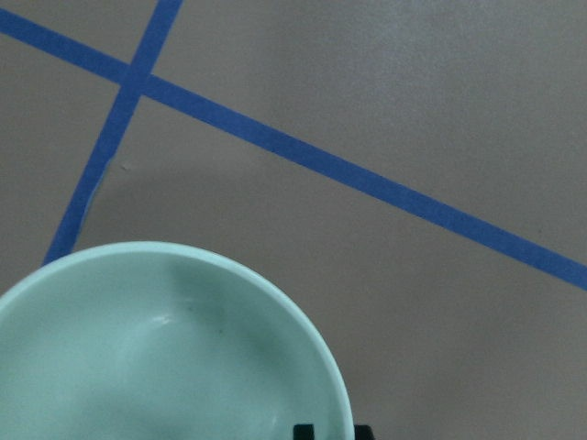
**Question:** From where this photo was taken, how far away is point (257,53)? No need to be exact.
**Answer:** 0.19 metres

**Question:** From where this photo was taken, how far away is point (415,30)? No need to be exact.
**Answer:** 0.19 metres

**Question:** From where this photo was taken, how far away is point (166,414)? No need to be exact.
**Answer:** 0.18 metres

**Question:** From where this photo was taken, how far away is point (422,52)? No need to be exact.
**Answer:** 0.19 metres

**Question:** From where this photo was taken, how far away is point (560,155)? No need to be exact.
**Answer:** 0.19 metres

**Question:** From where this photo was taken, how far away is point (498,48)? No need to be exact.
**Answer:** 0.19 metres

